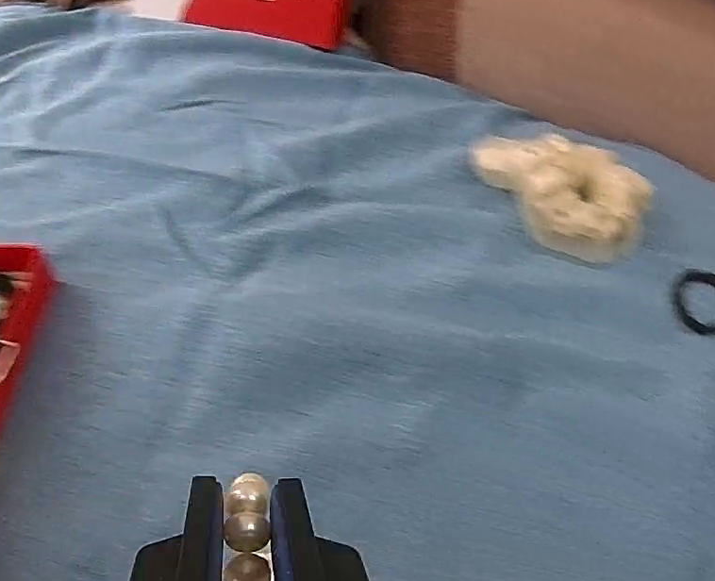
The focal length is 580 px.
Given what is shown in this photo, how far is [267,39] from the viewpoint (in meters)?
0.501

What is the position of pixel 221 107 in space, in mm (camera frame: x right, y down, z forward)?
(-107, -152, 451)

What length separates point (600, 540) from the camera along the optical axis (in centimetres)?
23.3

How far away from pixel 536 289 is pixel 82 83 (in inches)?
16.97

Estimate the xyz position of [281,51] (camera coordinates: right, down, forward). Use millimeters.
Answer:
(-61, -220, 497)

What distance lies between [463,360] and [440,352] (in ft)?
0.041

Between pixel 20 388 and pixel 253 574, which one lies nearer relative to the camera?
pixel 253 574

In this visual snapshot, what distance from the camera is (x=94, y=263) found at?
0.324 metres

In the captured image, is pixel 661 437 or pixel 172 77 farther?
pixel 172 77

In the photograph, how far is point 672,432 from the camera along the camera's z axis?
0.891ft

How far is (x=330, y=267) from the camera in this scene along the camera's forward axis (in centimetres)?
33.5

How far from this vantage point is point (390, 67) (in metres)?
0.520

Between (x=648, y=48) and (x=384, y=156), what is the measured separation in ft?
0.905

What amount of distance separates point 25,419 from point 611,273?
0.353m

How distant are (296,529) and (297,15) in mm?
495

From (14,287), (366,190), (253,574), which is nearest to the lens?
(253,574)

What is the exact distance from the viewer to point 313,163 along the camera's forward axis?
39.7cm

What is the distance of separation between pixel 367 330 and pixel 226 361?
7.4 centimetres

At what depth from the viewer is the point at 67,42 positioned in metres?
0.521

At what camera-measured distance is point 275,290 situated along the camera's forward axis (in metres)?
0.318

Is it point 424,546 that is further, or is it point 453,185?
point 453,185

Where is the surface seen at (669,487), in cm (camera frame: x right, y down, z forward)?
(16.3, 9.2, 25.1)

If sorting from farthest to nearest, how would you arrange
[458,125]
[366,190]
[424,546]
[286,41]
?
[286,41] → [458,125] → [366,190] → [424,546]
